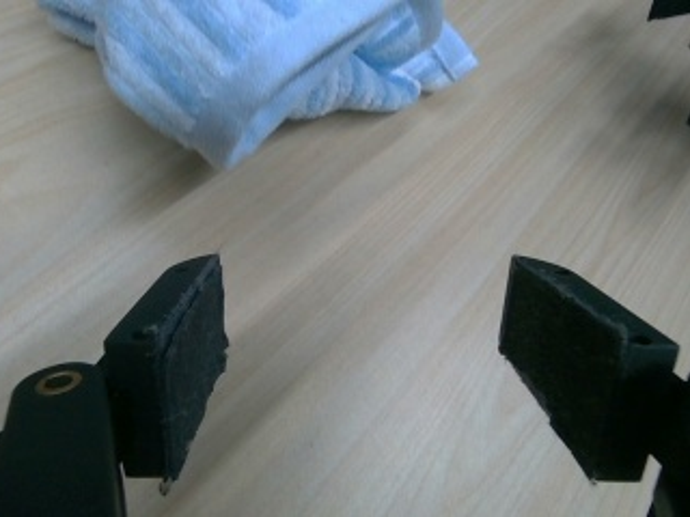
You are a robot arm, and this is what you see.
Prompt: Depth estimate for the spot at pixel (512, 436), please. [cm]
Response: roughly 18.2 cm

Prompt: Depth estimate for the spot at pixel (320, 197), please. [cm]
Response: roughly 19.5 cm

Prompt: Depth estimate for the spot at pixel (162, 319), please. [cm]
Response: roughly 7.1 cm

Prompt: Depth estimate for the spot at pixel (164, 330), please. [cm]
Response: roughly 7.1 cm

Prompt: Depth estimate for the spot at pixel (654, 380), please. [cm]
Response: roughly 7.0 cm

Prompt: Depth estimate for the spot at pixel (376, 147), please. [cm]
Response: roughly 21.4 cm

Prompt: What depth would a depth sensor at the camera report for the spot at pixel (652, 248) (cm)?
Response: roughly 24.8 cm

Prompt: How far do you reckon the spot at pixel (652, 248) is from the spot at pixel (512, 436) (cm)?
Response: roughly 13.7 cm

